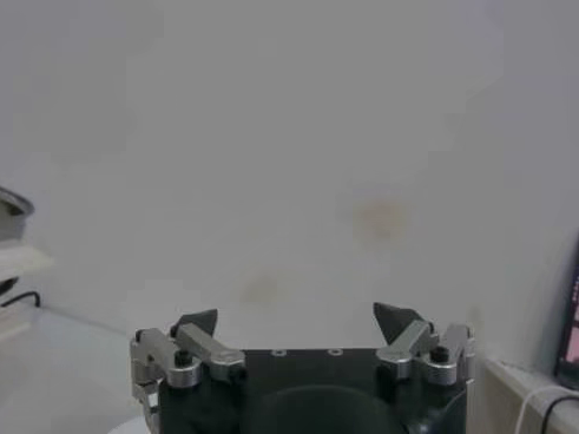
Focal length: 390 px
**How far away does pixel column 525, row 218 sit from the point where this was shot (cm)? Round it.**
66 cm

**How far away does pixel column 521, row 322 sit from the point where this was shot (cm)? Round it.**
67 cm

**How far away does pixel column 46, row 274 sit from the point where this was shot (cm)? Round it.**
65 cm

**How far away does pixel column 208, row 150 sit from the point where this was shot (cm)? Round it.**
65 cm

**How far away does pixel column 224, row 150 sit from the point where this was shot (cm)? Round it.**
65 cm

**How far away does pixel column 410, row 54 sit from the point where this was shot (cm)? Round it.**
65 cm

